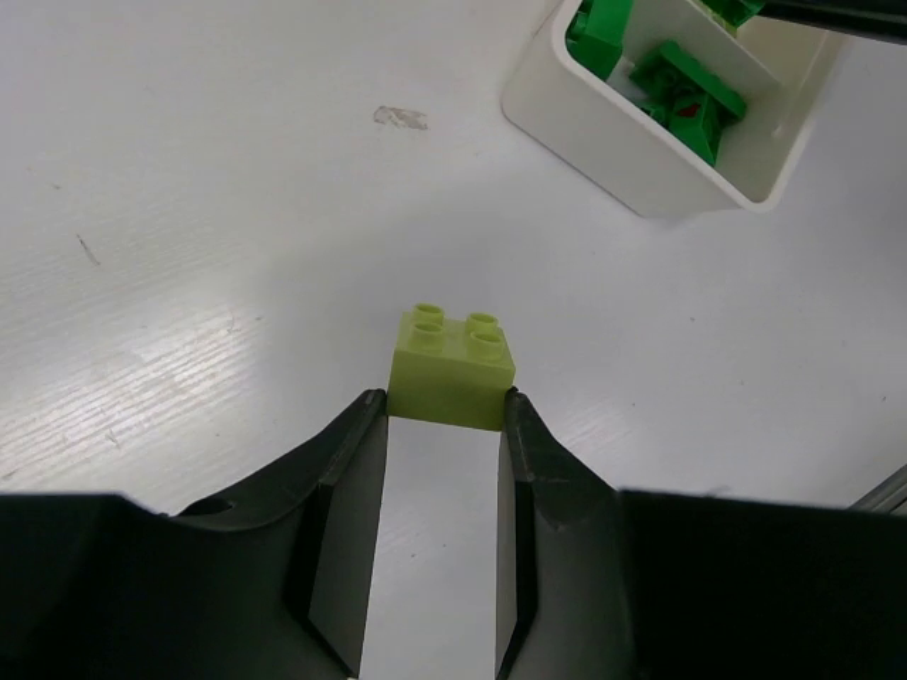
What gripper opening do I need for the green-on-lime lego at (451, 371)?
About 31 millimeters
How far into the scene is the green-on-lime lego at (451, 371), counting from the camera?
About 140 millimeters
